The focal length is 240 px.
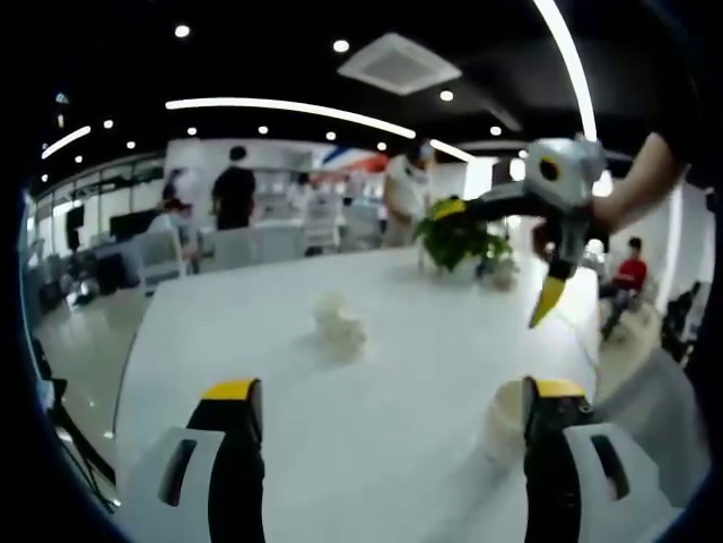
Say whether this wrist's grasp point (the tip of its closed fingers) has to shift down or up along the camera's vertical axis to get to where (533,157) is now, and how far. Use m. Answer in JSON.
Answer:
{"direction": "up", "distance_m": 0.169}

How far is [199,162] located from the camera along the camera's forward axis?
3.231m

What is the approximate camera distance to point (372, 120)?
347.3cm

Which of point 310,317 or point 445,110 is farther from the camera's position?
point 445,110

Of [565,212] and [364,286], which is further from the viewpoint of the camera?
[364,286]

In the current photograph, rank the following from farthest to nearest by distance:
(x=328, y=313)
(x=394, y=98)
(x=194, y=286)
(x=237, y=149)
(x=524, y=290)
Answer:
(x=394, y=98) > (x=237, y=149) > (x=524, y=290) > (x=194, y=286) > (x=328, y=313)

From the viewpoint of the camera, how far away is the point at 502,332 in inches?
21.38

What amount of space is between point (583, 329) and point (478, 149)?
232.33 inches

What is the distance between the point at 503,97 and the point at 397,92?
1.703 metres

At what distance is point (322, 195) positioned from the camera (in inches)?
198.09

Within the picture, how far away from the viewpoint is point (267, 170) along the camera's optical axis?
4.216 meters

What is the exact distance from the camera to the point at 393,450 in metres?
0.242

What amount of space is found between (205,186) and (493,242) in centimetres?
498.5

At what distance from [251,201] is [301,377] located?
2313 mm

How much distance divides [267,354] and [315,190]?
5170 millimetres

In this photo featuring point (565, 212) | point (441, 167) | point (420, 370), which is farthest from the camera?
point (441, 167)

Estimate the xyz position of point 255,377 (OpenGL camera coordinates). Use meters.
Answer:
(-0.221, -0.168, -0.340)

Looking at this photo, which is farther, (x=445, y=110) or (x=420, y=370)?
(x=445, y=110)

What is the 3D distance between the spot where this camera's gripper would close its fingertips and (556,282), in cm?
16.2

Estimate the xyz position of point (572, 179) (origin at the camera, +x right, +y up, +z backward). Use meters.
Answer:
(0.174, 0.092, -0.161)

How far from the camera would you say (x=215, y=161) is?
11.299 ft

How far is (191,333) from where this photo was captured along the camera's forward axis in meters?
0.415

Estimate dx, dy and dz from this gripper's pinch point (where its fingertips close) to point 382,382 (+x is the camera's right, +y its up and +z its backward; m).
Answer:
(-0.004, -0.121, -0.244)

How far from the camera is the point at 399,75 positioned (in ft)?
6.042

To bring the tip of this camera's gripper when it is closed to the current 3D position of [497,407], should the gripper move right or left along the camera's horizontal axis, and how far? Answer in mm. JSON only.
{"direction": "right", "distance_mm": 115}

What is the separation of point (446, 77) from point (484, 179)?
13.292 feet

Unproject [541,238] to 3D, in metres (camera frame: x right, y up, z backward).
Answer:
(0.187, 0.048, -0.244)
